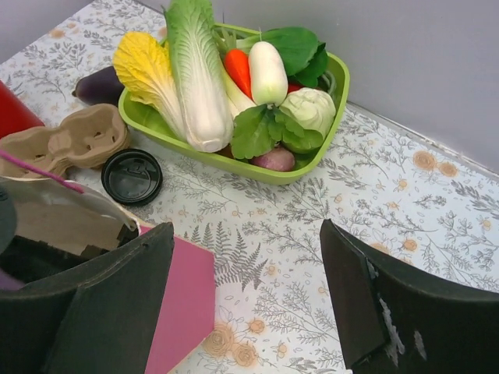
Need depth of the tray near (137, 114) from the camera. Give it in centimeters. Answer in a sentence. The tray near (137, 114) has a depth from the camera of 54.7 centimeters.
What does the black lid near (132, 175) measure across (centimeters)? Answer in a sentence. The real width of the black lid near (132, 175) is roughly 9.5 centimeters.
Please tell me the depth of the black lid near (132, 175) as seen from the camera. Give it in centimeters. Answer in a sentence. The z-distance from the camera to the black lid near (132, 175) is 50.6 centimeters.
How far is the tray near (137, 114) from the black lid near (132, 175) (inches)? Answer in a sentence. In the real scene, the tray near (137, 114) and the black lid near (132, 175) are separated by 4.7 inches, point to point.
